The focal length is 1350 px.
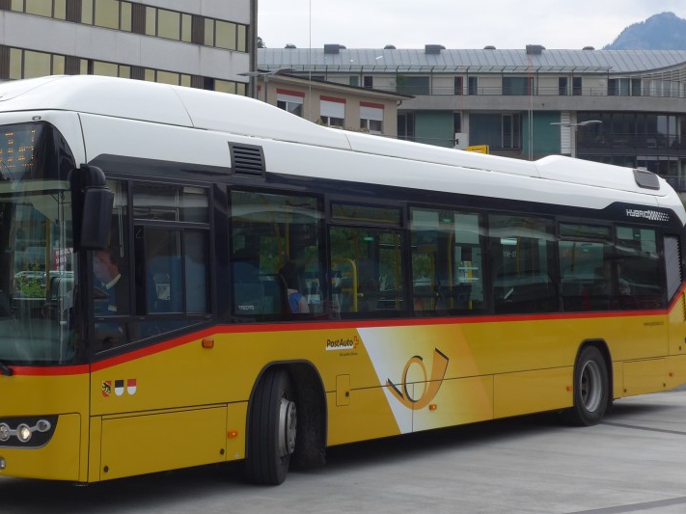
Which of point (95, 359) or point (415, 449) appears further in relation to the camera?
point (415, 449)

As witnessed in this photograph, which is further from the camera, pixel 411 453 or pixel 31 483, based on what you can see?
pixel 411 453

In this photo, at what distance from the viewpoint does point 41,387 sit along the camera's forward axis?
29.6ft

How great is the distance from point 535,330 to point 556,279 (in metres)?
0.81

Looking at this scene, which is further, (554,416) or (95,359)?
(554,416)

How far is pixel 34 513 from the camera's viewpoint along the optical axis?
986cm

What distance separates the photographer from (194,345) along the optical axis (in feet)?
33.5

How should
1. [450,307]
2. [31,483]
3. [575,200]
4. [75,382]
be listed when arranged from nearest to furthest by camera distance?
1. [75,382]
2. [31,483]
3. [450,307]
4. [575,200]

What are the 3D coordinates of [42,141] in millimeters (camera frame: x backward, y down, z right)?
(-9237, -800, -2077)

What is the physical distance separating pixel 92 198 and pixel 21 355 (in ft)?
4.08

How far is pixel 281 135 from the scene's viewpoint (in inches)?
457

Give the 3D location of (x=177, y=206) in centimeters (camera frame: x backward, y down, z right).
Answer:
(-1022, -38, -126)

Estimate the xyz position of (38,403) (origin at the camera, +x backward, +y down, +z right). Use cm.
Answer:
(-904, 99, -205)

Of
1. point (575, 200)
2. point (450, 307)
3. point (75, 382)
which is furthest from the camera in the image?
point (575, 200)

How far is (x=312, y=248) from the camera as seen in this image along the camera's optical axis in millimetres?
11736

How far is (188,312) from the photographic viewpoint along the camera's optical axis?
33.5 feet

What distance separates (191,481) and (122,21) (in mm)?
45412

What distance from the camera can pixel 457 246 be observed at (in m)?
13.9

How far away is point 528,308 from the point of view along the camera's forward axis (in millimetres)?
15016

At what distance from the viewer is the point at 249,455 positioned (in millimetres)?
10978

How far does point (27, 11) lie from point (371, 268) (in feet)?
136

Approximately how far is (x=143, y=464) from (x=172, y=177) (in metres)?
2.15

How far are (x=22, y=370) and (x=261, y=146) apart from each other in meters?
3.16
